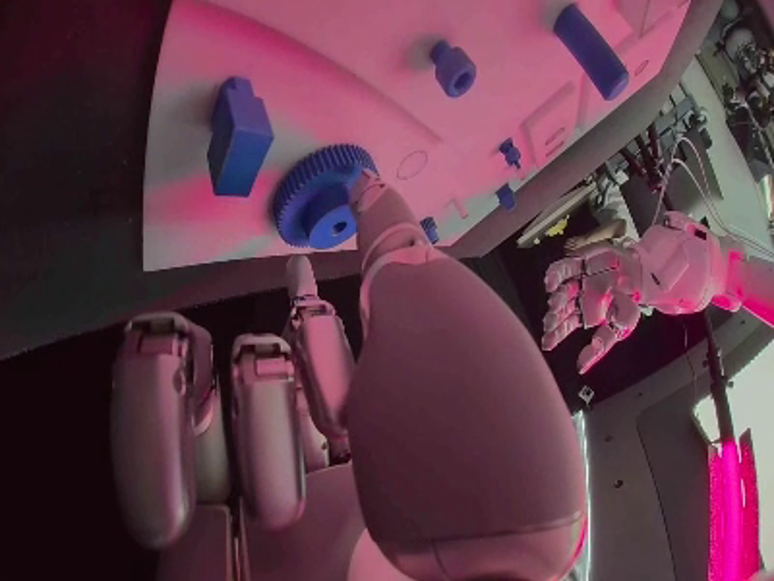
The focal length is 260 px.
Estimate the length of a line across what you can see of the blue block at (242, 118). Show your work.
Physical size ~ 3.1 cm
Opposite edges: (237, 195), (245, 77)
Size in the image = sqrt((245 - 237)**2 + (195 - 77)**2) = 118 px
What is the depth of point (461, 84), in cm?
7.8
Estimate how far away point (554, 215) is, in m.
1.36
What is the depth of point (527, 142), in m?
0.20
